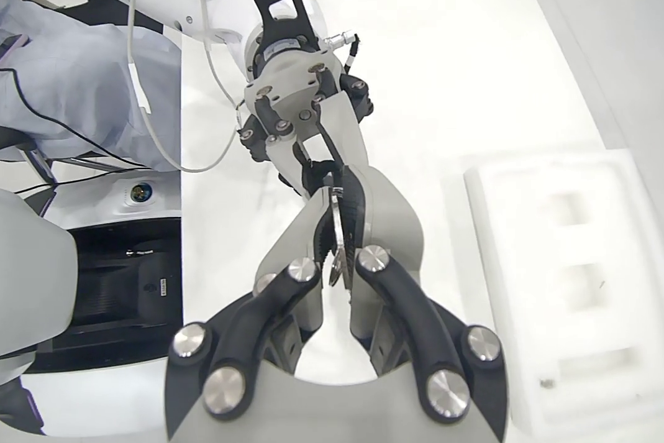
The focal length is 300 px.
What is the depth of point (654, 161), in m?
1.036
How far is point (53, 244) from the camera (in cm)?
36.0
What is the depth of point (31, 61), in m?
0.457
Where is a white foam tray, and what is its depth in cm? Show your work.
Pixel: (587, 314)
Endpoints: (555, 154), (608, 426)
Span in the image = sqrt((608 - 555)**2 + (426 - 154)**2) = 277 px
True span ~ 32.4 cm
Depth = focal length * true span / span in the image = 300 * 32.4 / 277 = 35.1 cm
